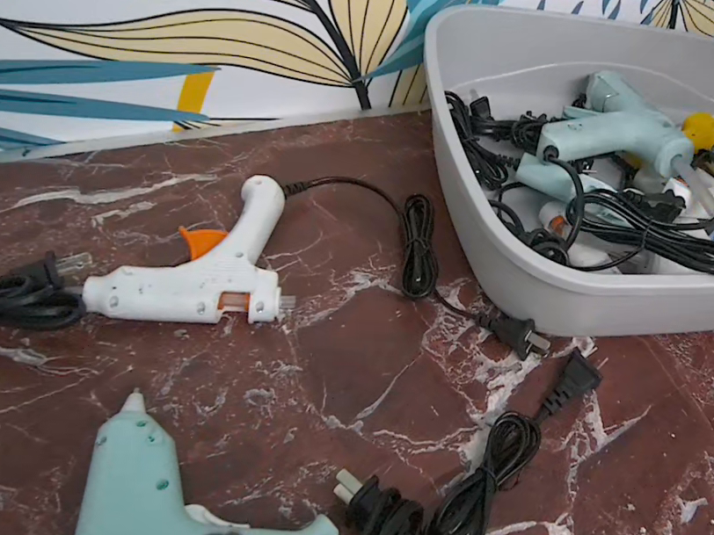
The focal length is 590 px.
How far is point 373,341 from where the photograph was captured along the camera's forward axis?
41.1 centimetres

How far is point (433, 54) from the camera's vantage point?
1.547ft

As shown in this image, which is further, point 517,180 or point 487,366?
point 517,180

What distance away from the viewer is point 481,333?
1.376 feet

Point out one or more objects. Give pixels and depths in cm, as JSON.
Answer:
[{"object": "light grey storage box", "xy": [688, 316], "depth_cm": 39.3}]

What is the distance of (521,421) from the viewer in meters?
0.365

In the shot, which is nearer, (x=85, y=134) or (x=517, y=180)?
(x=517, y=180)

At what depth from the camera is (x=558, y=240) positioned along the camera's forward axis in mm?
437

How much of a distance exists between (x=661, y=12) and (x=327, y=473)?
628 mm

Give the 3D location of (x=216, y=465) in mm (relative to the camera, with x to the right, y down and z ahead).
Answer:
(-68, 97, 359)

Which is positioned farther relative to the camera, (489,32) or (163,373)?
(489,32)

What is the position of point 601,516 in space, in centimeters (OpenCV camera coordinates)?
(14.8, 14.3, 34.3)

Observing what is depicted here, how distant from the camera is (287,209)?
0.478 m

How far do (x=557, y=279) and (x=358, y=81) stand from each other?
1.042ft

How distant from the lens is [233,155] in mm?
512

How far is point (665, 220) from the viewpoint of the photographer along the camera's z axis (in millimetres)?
416

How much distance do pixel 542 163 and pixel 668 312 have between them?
0.158 m

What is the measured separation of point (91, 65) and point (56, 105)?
0.040 metres
